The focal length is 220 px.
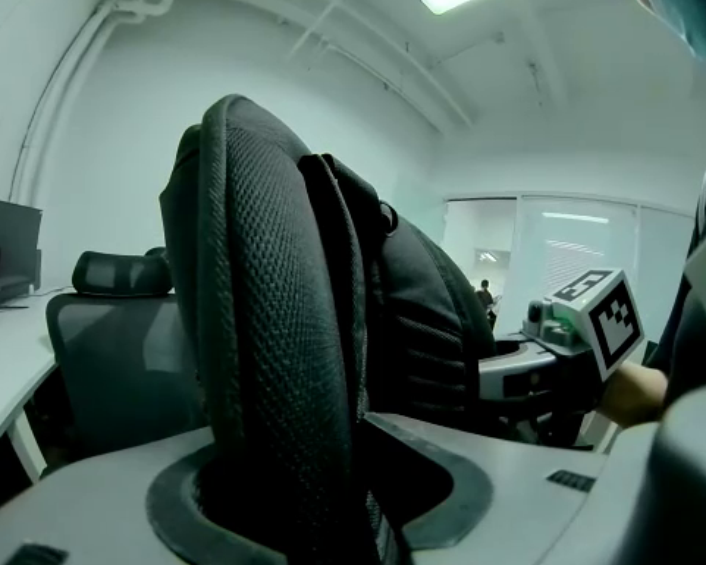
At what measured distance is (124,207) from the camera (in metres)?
1.05

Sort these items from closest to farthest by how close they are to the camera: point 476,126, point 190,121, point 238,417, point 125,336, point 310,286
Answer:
point 238,417
point 310,286
point 125,336
point 190,121
point 476,126

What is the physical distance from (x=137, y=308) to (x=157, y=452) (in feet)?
2.98

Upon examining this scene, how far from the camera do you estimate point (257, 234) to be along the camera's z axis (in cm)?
6.7

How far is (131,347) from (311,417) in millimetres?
852

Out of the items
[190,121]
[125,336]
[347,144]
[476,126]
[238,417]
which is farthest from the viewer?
[476,126]

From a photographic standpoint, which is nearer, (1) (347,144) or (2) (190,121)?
(2) (190,121)

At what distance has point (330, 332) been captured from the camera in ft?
0.26

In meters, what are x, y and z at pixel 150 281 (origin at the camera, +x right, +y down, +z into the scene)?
(-0.784, -0.029, 0.658)

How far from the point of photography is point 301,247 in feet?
0.26

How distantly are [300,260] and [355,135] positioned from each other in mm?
2963

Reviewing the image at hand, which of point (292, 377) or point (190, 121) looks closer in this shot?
point (292, 377)

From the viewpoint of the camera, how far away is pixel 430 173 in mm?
3463

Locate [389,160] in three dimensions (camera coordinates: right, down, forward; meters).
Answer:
(0.514, -1.622, 2.839)

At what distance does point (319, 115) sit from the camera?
2.13 m

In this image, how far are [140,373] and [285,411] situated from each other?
0.79 metres

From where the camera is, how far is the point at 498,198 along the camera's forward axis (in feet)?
9.19

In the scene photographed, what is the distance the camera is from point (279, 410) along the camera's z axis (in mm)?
59

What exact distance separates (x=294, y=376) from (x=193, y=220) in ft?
0.22

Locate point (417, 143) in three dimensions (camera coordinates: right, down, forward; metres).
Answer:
(1.041, -2.172, 3.230)

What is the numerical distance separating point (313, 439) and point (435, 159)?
4.29 meters

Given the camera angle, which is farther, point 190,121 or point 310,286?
point 190,121

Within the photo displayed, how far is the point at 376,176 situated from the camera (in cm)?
269.7
